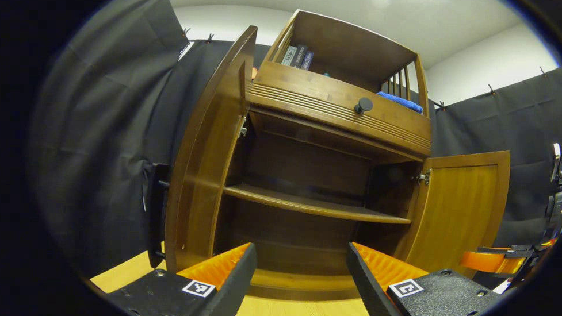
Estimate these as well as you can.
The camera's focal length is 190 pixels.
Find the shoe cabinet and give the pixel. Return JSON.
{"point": [333, 135]}
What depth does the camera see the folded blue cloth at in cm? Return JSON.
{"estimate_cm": 43.3}
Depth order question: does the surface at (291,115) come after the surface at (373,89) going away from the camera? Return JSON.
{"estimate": false}
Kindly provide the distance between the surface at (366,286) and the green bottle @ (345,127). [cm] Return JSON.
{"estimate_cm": null}
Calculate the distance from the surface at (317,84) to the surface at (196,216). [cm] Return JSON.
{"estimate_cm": 39.2}
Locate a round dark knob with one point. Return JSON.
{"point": [363, 105]}
